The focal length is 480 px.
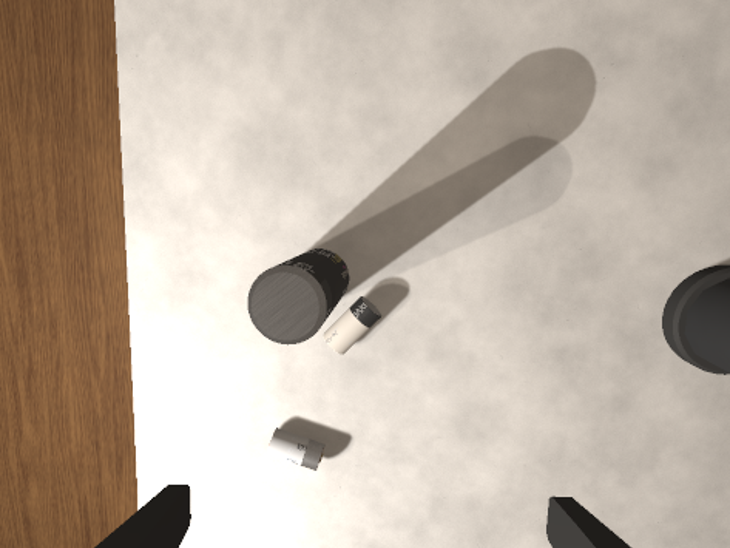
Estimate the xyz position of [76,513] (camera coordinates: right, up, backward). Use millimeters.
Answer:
(-907, -752, -1436)

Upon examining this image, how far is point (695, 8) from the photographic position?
38.9cm

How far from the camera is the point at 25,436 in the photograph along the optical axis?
4.636 ft

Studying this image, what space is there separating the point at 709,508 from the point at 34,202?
1.553 m

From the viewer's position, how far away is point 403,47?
0.410 metres

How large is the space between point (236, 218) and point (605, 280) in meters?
0.329

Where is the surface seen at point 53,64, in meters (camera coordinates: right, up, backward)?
(-0.803, 0.536, -1.251)

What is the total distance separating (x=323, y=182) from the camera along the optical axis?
430 millimetres

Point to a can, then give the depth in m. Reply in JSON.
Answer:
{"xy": [297, 295], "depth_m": 0.308}

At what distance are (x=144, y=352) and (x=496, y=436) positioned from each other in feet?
1.151

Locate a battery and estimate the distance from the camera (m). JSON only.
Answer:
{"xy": [352, 324], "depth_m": 0.419}

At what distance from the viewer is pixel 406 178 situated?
1.390 ft

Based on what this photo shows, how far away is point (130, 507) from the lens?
1.416 meters

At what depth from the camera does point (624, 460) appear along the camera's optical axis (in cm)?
44.1

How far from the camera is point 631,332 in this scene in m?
0.425

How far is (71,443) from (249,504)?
123.4cm
